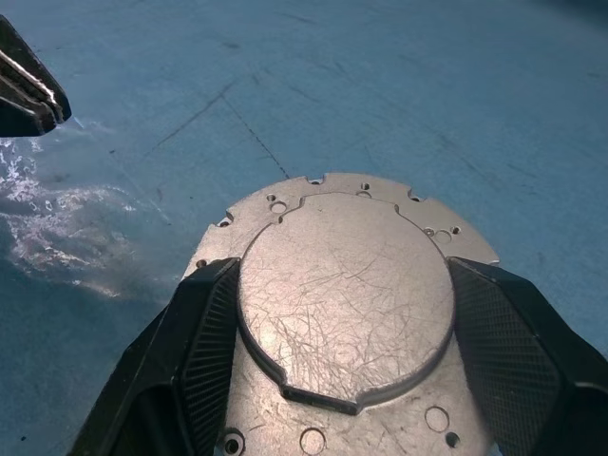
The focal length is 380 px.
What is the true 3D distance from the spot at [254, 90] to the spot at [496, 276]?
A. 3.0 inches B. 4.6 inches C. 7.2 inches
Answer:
C
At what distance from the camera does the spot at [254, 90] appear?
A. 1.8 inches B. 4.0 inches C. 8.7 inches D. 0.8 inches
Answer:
C
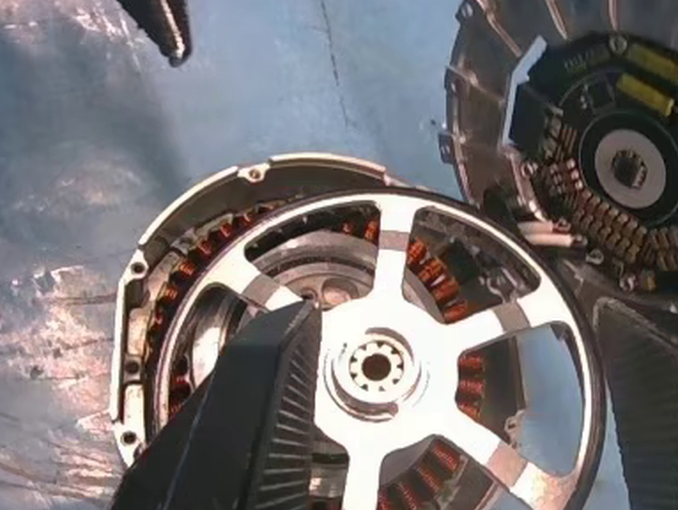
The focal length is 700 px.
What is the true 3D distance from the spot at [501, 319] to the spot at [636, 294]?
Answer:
1.0 inches
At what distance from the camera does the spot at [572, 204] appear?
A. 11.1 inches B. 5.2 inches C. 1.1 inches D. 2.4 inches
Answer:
B
